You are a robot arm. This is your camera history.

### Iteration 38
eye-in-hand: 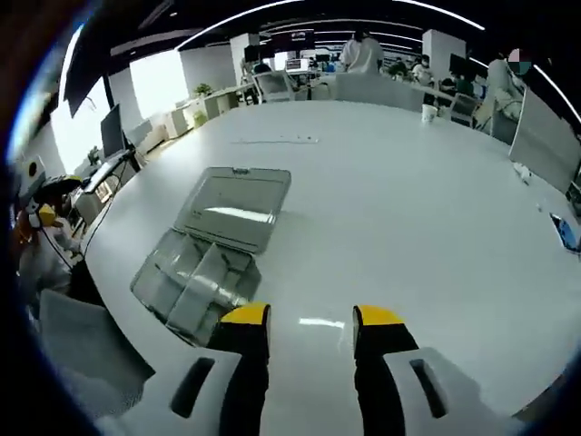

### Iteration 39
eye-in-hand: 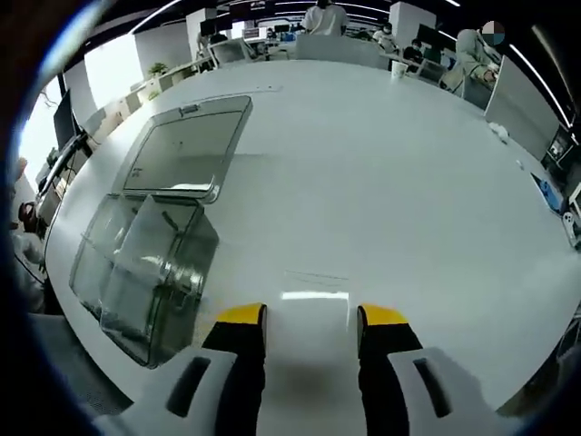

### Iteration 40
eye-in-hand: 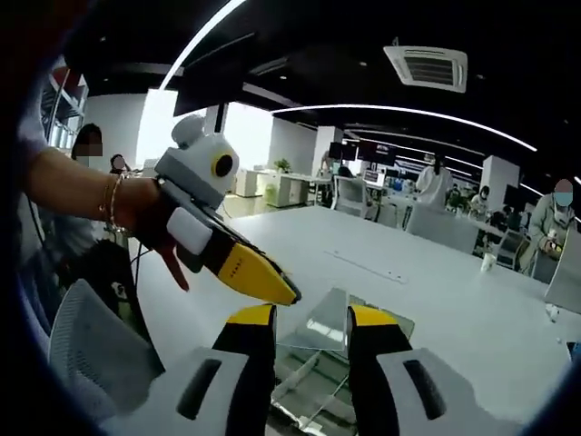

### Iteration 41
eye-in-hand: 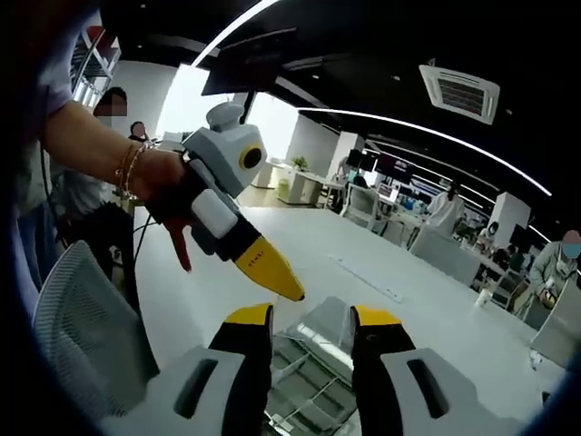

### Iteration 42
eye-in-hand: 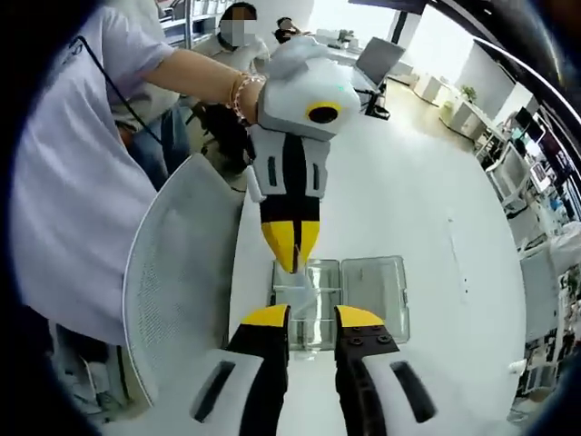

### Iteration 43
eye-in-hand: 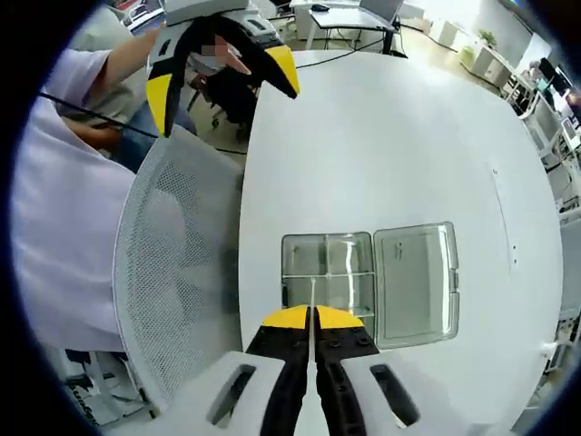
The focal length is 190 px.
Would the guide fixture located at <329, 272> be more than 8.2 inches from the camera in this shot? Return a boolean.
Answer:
True
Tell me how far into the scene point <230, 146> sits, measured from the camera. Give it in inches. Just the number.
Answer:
47.7
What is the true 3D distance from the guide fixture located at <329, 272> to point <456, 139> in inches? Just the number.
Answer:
17.2
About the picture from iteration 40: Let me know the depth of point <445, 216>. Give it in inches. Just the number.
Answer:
36.7
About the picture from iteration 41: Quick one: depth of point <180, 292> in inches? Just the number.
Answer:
11.3
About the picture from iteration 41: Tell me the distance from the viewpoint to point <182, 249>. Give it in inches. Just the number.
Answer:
6.6
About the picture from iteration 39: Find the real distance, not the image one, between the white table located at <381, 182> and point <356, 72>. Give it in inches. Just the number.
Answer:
26.2
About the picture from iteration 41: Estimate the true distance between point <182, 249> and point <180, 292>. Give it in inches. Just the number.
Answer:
7.6
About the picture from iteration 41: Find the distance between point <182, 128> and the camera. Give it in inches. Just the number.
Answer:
115.9
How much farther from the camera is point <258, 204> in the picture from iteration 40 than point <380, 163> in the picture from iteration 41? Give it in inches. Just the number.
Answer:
56.9
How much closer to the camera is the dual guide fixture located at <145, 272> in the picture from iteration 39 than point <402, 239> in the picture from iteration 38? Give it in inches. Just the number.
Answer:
6.4
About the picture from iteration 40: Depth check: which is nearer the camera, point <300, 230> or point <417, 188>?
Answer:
point <300, 230>
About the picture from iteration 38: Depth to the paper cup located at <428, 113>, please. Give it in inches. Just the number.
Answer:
23.0
